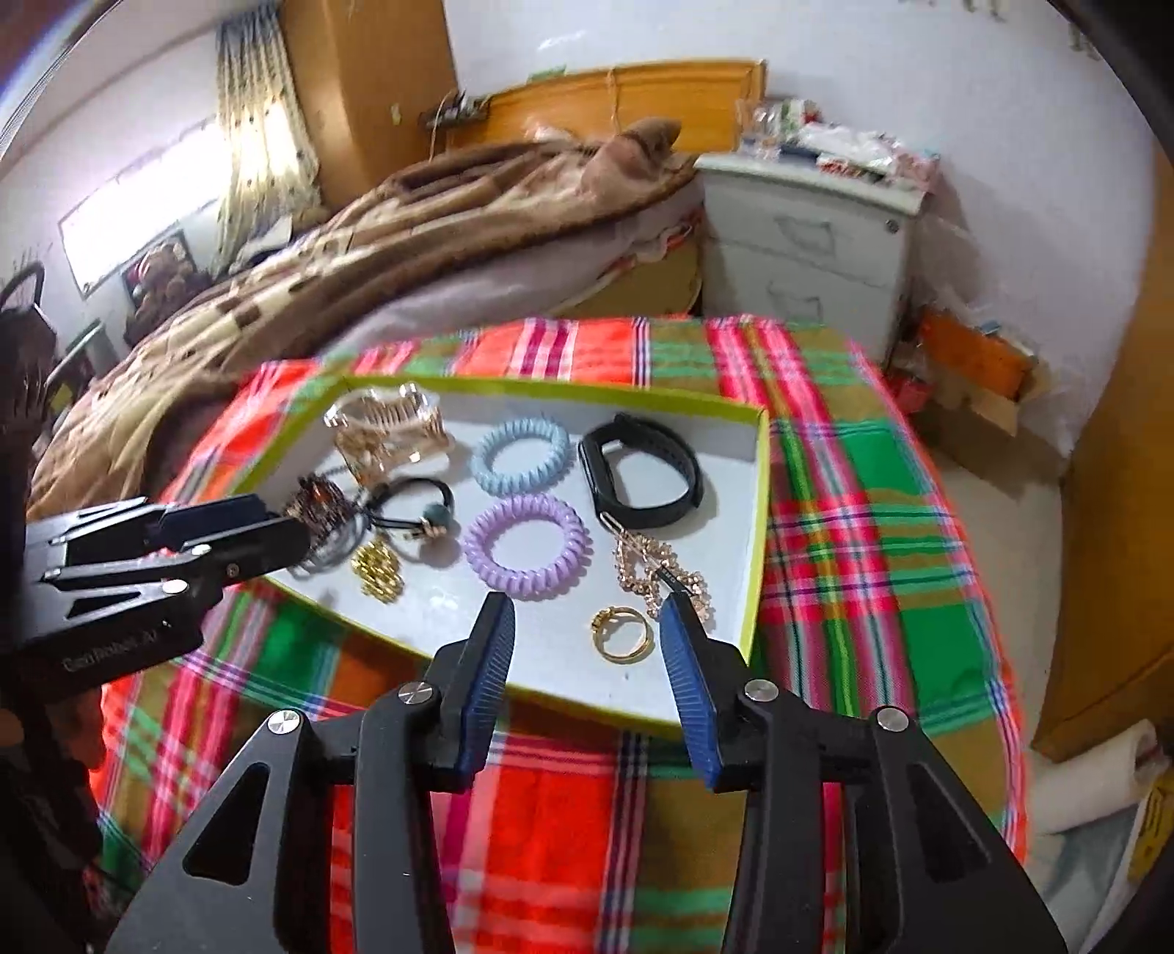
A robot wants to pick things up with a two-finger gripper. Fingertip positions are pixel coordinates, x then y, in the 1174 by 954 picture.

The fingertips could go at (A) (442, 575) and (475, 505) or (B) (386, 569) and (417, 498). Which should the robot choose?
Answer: B

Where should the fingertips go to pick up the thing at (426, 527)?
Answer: [[384, 555], [407, 507]]

